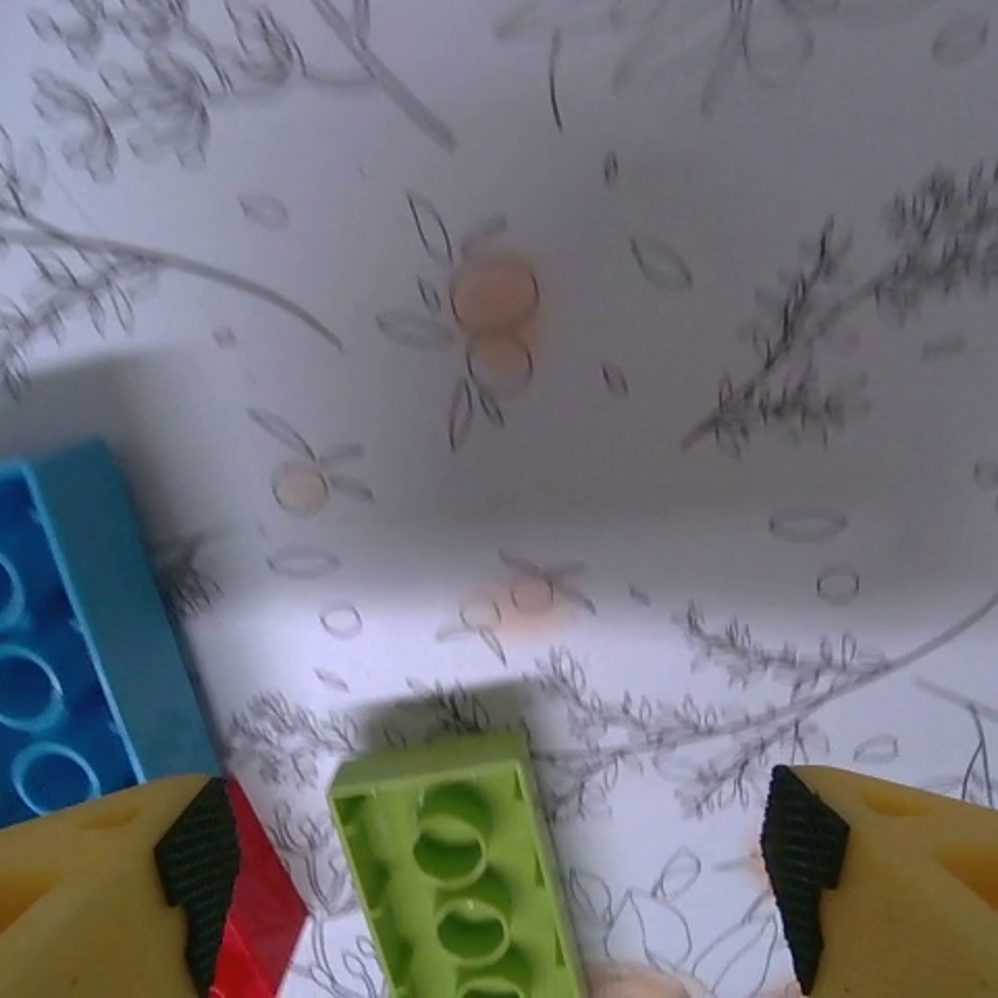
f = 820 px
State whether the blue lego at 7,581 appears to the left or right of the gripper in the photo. left
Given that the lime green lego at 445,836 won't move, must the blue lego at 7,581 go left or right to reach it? right
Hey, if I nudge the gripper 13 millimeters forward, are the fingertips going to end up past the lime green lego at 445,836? no
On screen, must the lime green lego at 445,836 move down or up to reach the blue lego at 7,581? up
